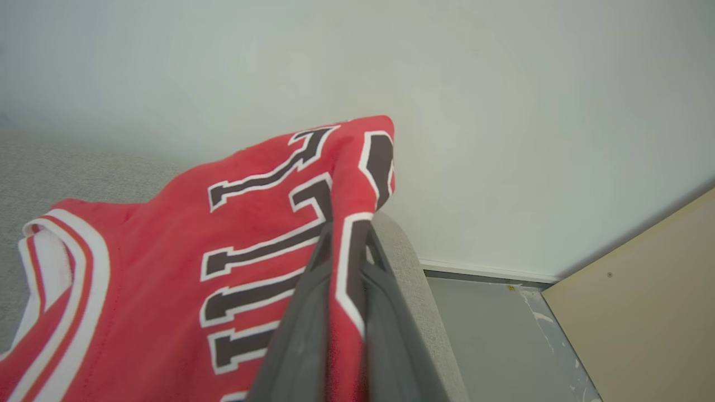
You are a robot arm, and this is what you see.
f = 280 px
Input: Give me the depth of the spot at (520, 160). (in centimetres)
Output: 46.9
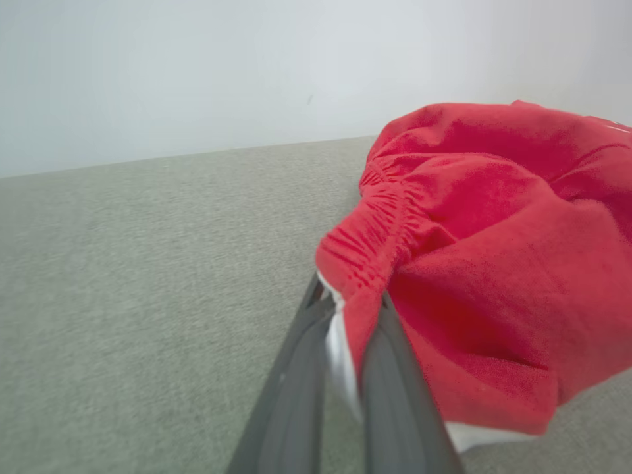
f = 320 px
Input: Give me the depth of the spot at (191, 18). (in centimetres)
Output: 38.4
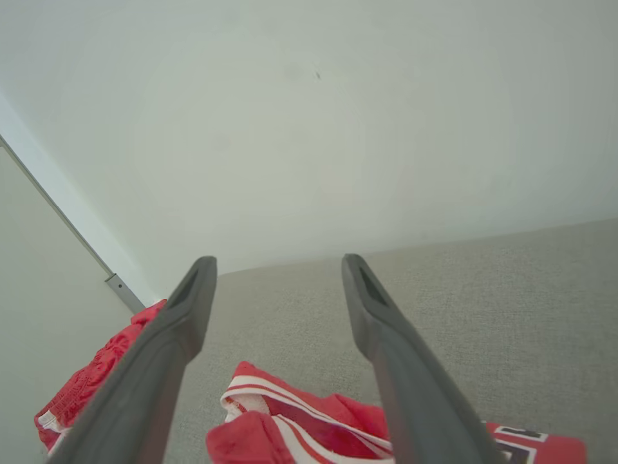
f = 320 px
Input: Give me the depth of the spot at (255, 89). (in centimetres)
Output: 57.3
